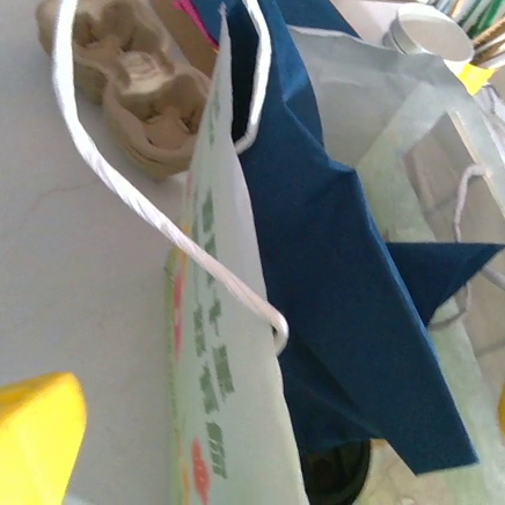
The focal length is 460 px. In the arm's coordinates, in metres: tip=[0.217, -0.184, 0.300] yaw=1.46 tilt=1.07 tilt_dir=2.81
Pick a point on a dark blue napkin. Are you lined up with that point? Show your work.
Dark blue napkin: pixel (352, 262)
Going straight down, the gripper lands at: (141, 487)
Gap right in the picture ≈ 0.035 m
Gap up in the picture ≈ 0.054 m
Picture right, in the arm's axes = (cos(yaw), sin(yaw)) = (cos(1.46), sin(1.46)) = (0.111, 0.994)
Picture up, in the arm's axes = (-sin(yaw), cos(yaw)) = (-0.994, 0.111)
Move = gap right * picture right + gap up * picture up = 0.035 * (0.111, 0.994) + 0.054 * (-0.994, 0.111) = (-0.050, 0.041) m
Target = tip + move = (0.217, -0.184) + (-0.050, 0.041) = (0.167, -0.143) m
Distance to move = sqrt((-0.050)^2 + 0.041^2) = 0.065 m
Lined up (within 0.02 m)? 0.065 >= 0.02, so no
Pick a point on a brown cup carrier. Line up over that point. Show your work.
Brown cup carrier: pixel (132, 65)
Going straight down, the gripper lands at: (141, 487)
Gap right in the picture ≈ -0.071 m
Gap up in the picture ≈ 0.328 m
Picture right, in the arm's axes = (cos(yaw), sin(yaw)) = (cos(1.46), sin(1.46)) = (0.111, 0.994)
Picture up, in the arm's axes = (-sin(yaw), cos(yaw)) = (-0.994, 0.111)
Move = gap right * picture right + gap up * picture up = -0.071 * (0.111, 0.994) + 0.328 * (-0.994, 0.111) = (-0.334, -0.034) m
Target = tip + move = (0.217, -0.184) + (-0.334, -0.034) = (-0.117, -0.218) m
Distance to move = sqrt((-0.334)^2 + (-0.034)^2) = 0.336 m
Already lined up (within 0.02 m)? 0.336 >= 0.02, so no
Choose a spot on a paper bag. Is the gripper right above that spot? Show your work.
Paper bag: pixel (219, 343)
Going straight down, the gripper lands at: (141, 487)
Gap right in the picture ≈ 0.000 m
Gap up in the picture ≈ 0.034 m
Picture right, in the arm's axes = (cos(yaw), sin(yaw)) = (cos(1.46), sin(1.46)) = (0.111, 0.994)
Picture up, in the arm's axes = (-sin(yaw), cos(yaw)) = (-0.994, 0.111)
Move = gap right * picture right + gap up * picture up = 0.000 * (0.111, 0.994) + 0.034 * (-0.994, 0.111) = (-0.034, 0.004) m
Target = tip + move = (0.217, -0.184) + (-0.034, 0.004) = (0.183, -0.180) m
Distance to move = sqrt((-0.034)^2 + 0.004^2) = 0.034 m
Lined up (within 0.02 m)? 0.034 >= 0.02, so no
